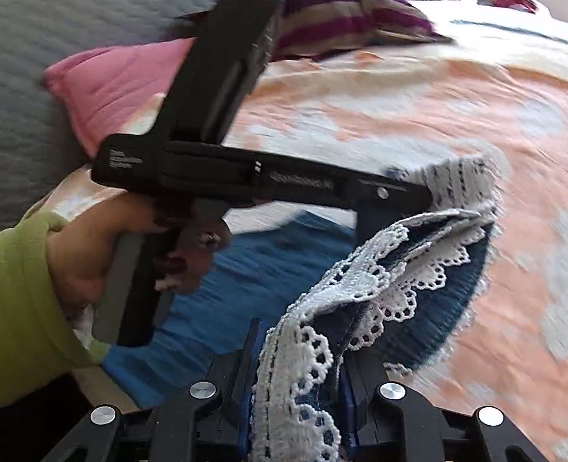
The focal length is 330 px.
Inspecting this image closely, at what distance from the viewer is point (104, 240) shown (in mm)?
155

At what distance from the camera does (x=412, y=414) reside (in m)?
0.07

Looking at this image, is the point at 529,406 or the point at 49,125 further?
the point at 49,125

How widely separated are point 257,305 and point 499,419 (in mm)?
228

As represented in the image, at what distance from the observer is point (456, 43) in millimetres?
704

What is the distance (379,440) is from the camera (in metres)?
0.06

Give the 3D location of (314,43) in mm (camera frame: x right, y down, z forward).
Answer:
(70, -458, 704)

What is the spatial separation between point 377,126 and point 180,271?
15.57 inches

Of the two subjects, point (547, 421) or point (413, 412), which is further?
point (547, 421)

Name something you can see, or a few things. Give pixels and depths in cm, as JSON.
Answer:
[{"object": "denim pants", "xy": [240, 284], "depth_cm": 29.4}]

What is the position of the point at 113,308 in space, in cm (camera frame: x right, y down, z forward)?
(-9.5, 4.2, 16.1)

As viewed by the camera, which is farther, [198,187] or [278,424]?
[198,187]

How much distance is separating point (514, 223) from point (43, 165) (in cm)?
90.0

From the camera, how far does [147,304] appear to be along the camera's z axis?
164 mm

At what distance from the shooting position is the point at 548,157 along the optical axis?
32.4 centimetres

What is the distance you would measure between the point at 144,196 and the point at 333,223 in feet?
0.66

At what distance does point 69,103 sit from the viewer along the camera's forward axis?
0.62 meters

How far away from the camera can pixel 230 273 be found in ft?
1.00
